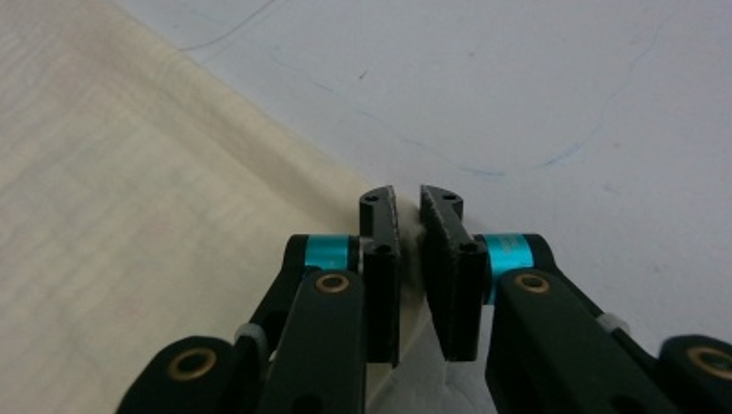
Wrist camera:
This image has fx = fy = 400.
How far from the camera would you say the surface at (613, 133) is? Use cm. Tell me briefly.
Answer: That's 12.4 cm.
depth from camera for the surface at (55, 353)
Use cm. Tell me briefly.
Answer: 11.1 cm from the camera.
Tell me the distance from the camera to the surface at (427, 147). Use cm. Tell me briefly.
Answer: Close to 12.8 cm.
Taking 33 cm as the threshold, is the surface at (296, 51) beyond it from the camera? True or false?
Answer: False
